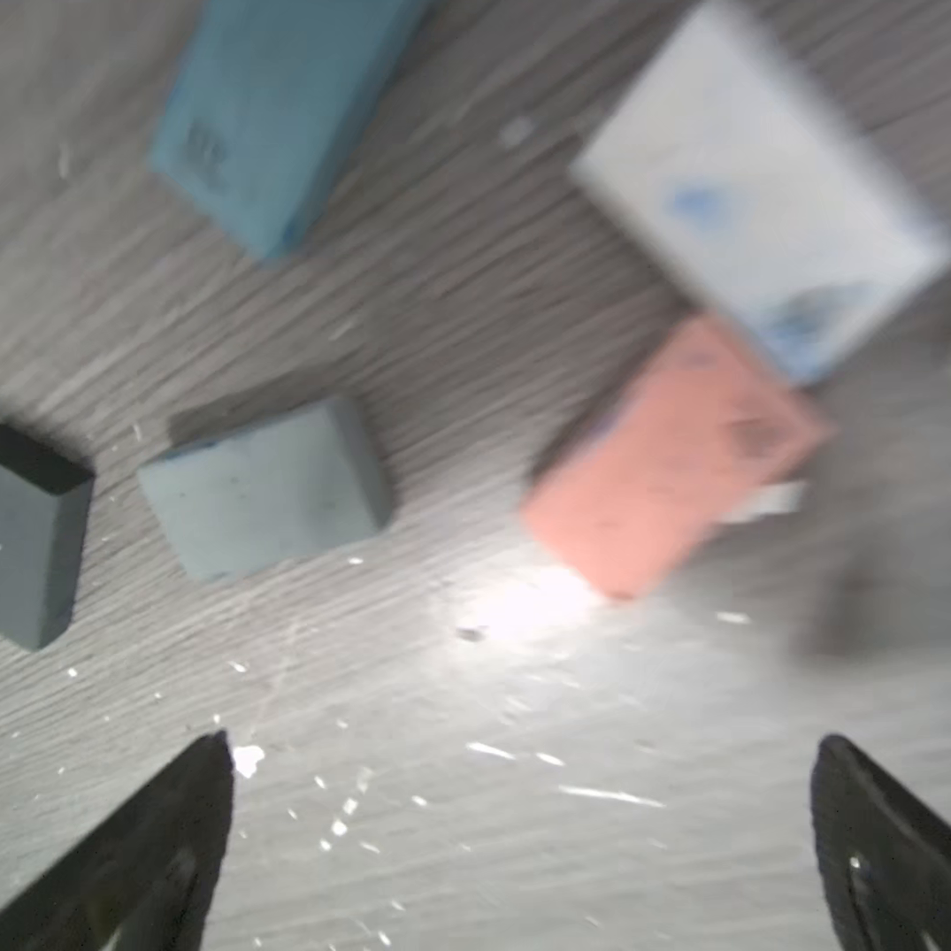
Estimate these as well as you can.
Relative to the white eraser near (x=730, y=167), where is the box near (x=317, y=5) along the camera's left/right, up/down and forward/back axes? In centimeters, please. Count left and down and forward as positive. Format: JSON
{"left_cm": 5.3, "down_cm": -2.0, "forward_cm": 0.2}
Which side of the image would the dark grey eraser near (x=22, y=492) move toward on its way to the box near (x=317, y=5), the left or the right? Format: JSON
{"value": "right"}
does moving the white eraser near (x=730, y=167) to the dark grey eraser near (x=22, y=492) mean bringing it closer to the camera or farther from the camera? Format: JSON
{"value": "farther"}
